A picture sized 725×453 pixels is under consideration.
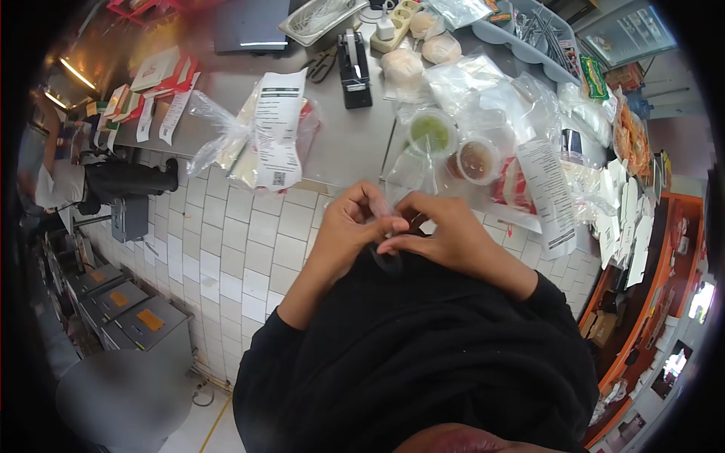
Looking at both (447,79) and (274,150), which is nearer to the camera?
(274,150)

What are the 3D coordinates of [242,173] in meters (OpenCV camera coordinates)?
(-0.221, -0.085, 0.358)

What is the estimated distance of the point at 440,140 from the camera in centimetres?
37.9

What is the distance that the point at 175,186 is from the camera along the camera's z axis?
133.4 centimetres

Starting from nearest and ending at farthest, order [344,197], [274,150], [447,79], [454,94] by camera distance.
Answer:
[344,197]
[274,150]
[447,79]
[454,94]

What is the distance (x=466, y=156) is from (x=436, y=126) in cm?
7.9

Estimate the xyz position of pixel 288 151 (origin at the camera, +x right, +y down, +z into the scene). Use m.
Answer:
(-0.133, -0.116, 0.358)

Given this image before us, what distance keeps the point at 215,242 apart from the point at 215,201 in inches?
11.79

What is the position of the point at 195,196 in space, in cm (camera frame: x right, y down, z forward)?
(-127.0, -18.2, 135.4)

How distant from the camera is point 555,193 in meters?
0.306

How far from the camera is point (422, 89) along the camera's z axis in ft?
1.468

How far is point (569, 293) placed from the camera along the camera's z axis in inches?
58.21

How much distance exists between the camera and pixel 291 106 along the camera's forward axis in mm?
334

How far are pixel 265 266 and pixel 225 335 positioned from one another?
2.845 feet

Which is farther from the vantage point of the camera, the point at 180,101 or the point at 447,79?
the point at 180,101

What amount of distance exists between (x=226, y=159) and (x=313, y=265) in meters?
0.266

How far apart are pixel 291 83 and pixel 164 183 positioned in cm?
183.7

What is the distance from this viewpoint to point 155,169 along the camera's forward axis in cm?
131.9

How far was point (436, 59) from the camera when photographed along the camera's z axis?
1.361 ft

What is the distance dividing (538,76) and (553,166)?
1.345 ft

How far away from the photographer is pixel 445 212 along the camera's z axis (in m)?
0.225

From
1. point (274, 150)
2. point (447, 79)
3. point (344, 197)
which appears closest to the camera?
point (344, 197)

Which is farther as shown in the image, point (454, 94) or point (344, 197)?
point (454, 94)
